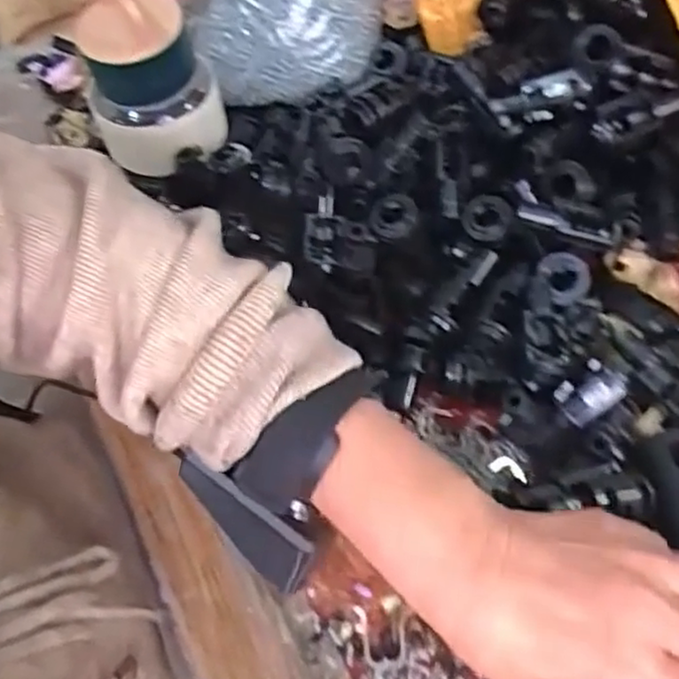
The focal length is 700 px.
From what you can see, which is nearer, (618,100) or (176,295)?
(176,295)

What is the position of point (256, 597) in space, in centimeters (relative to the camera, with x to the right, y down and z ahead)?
(-3.8, 11.9, 33.5)

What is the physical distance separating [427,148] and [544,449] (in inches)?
6.87

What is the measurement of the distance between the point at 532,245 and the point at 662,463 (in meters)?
0.125

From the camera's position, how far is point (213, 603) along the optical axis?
0.329 metres

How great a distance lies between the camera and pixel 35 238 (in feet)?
0.825

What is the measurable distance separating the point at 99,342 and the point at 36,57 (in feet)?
1.155

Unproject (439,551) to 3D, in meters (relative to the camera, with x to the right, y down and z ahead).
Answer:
(0.036, 0.075, 0.255)

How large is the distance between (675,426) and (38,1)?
0.646m

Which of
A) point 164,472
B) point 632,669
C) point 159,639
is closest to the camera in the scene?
point 632,669

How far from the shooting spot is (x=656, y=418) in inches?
13.88

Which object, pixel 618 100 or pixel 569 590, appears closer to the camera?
pixel 569 590

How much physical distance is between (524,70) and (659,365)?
0.573 ft

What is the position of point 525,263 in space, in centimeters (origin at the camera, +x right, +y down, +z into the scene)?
(10.2, -4.2, 37.8)

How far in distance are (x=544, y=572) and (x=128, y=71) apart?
35.1 centimetres

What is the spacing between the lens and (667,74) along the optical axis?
0.374m

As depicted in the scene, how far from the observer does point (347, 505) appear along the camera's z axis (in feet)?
0.859

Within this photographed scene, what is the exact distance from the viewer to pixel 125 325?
10.55 inches

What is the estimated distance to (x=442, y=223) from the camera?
40.7 cm

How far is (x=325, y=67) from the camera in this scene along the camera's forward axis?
455 mm

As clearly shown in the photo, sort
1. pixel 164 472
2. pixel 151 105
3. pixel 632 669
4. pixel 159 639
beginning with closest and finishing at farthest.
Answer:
pixel 632 669 < pixel 159 639 < pixel 164 472 < pixel 151 105

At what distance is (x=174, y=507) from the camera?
0.352 meters

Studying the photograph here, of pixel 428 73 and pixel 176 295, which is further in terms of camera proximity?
pixel 428 73
